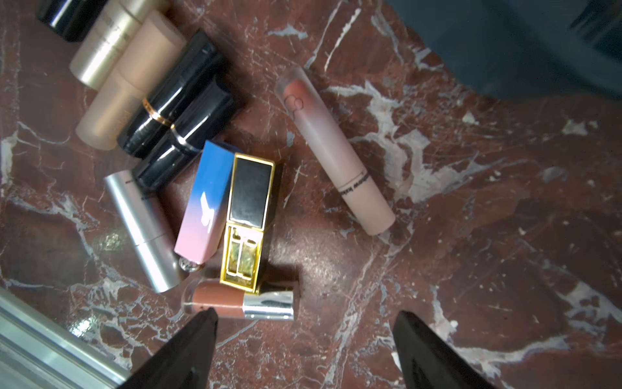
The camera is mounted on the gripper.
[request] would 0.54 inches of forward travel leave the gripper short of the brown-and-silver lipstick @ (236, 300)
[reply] yes
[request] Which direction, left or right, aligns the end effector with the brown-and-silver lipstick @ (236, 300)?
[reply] left
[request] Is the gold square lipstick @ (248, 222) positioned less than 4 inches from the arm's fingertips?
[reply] yes
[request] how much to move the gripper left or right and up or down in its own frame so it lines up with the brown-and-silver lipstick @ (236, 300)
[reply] left: 1.7 inches, down: 1.1 inches
